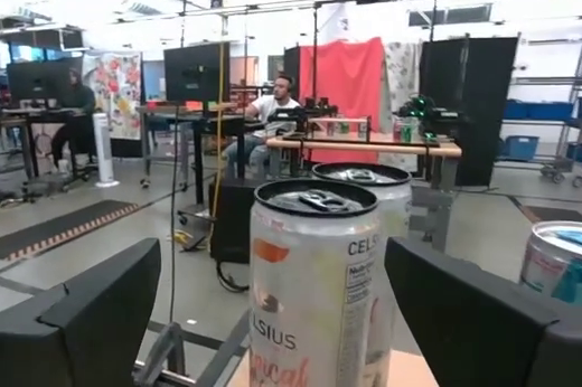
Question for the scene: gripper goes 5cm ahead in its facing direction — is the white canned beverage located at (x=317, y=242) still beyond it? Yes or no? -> no
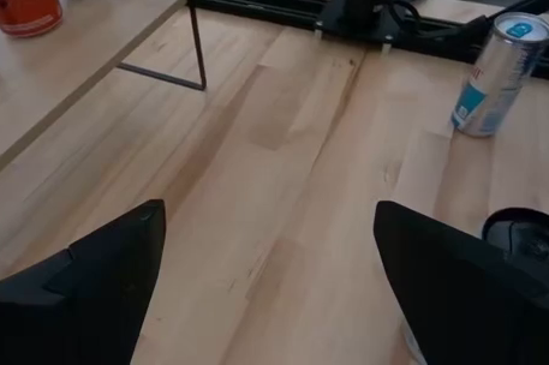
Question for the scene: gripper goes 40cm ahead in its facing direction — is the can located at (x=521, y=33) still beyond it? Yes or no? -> no
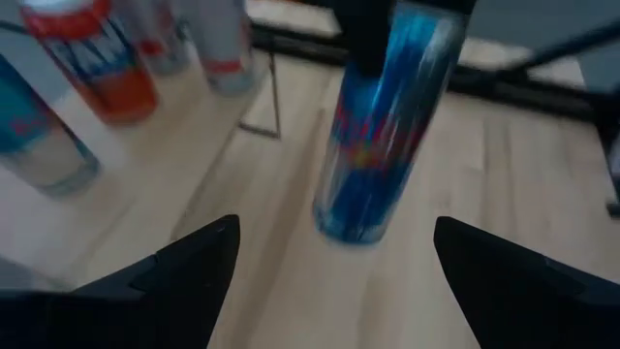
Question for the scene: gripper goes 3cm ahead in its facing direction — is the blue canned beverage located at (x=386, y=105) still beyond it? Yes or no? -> yes
